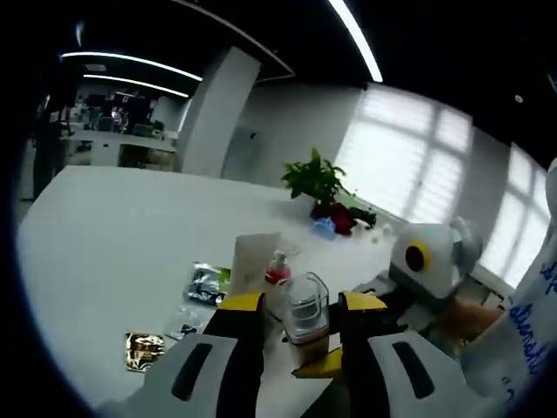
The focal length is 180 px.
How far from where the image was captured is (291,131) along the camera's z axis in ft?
8.725

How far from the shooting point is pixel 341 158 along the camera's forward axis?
2339 millimetres

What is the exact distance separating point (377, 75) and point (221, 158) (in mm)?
2594

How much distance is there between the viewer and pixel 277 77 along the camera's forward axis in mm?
2669

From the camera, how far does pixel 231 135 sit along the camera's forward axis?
2602 millimetres

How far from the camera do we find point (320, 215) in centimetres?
107.5

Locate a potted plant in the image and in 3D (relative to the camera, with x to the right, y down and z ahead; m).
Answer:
[318,183], at (0.108, -0.161, 0.929)

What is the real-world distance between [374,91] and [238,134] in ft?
8.267

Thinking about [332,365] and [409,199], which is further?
[409,199]

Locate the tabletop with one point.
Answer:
[113, 226]

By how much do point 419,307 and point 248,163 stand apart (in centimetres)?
323.7

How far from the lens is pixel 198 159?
2381 mm

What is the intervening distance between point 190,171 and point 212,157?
16.85 inches

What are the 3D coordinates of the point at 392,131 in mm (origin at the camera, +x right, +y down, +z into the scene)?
(1238, -1081, 1974)

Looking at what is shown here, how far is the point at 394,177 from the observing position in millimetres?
2007

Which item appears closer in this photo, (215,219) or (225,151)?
(215,219)

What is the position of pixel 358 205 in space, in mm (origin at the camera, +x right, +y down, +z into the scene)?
(566, -83, 1643)

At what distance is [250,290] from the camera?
184 millimetres
